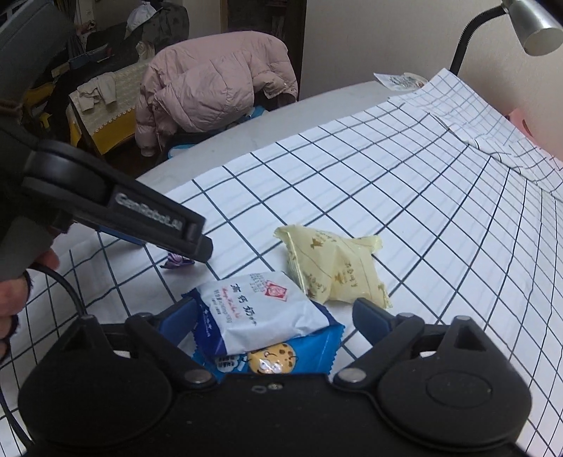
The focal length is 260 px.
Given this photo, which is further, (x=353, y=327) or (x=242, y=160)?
(x=242, y=160)

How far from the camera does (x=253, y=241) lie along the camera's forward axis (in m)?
0.223

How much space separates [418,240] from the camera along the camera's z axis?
0.231 m

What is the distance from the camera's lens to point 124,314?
0.576 feet

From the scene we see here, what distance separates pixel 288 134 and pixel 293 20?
251.8 cm

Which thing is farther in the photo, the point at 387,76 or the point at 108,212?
the point at 387,76

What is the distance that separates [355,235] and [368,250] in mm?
55

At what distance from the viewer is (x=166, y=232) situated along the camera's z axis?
10.6 centimetres

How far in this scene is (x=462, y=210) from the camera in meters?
0.258

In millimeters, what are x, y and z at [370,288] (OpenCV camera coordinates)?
(64, 33, 170)

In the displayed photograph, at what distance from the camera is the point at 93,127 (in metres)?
1.151

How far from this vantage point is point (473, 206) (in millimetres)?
266

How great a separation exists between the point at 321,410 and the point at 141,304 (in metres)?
0.180

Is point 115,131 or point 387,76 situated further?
point 115,131

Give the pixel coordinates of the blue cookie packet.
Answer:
(302, 355)

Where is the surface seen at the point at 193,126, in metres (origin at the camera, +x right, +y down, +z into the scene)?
(-0.260, -0.352, 0.728)

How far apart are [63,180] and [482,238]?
1.164ft

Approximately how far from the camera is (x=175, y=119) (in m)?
0.721
